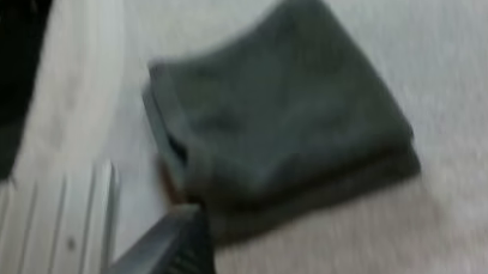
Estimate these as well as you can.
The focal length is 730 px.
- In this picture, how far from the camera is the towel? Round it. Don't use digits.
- Forty-eight centimetres.
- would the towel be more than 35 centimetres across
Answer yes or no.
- No.
